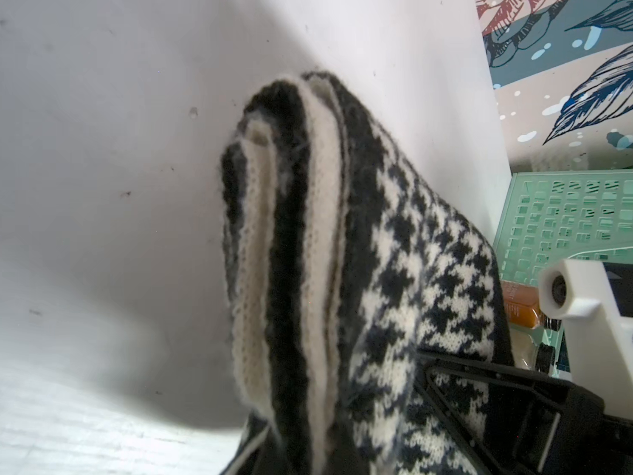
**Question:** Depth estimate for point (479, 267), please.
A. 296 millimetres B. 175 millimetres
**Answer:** B.

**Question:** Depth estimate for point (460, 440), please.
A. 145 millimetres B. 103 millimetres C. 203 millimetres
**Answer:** A.

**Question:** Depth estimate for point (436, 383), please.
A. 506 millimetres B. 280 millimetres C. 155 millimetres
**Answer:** C.

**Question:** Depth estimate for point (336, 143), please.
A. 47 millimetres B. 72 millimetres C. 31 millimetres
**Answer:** B.

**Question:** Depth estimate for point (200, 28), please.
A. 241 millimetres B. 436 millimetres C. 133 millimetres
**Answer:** C.

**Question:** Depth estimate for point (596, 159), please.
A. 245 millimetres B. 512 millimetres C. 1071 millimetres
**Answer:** B.

